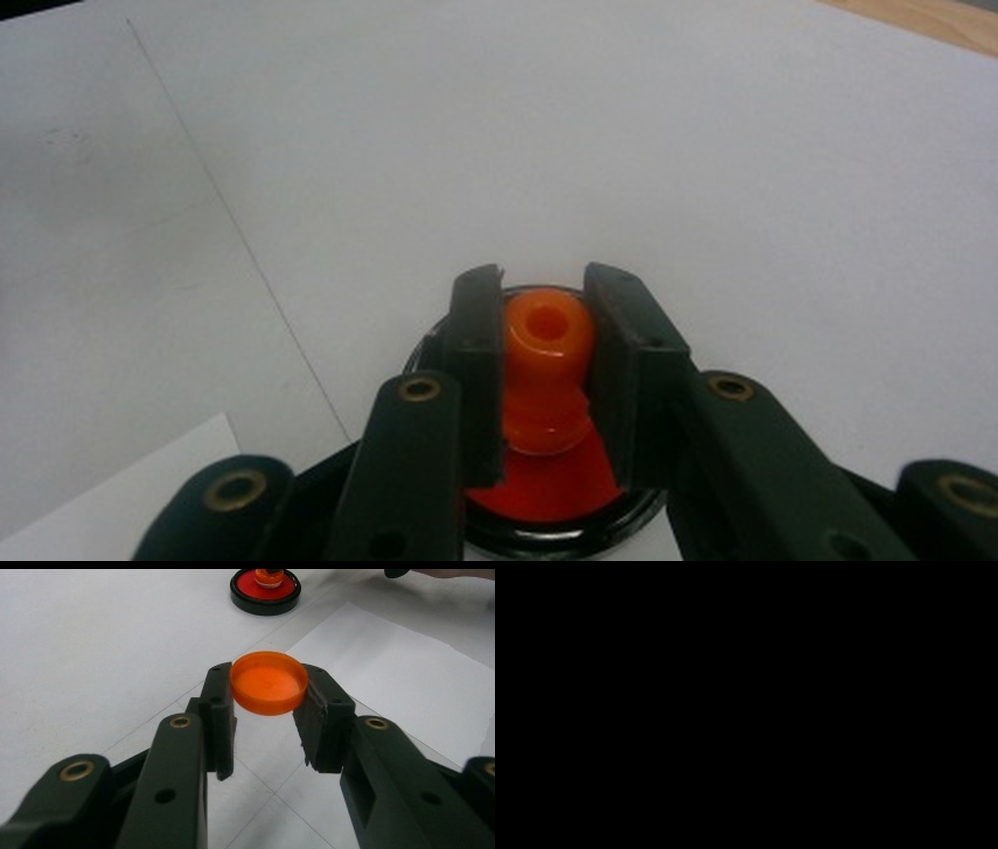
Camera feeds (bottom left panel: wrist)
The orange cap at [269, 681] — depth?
10.7 cm.
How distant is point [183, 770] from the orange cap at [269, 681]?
5.9 cm.
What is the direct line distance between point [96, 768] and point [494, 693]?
26.5 cm.
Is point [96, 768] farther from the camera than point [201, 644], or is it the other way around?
Point [201, 644].
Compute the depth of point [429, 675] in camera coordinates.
20.2 cm.
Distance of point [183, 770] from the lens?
6.0 cm.
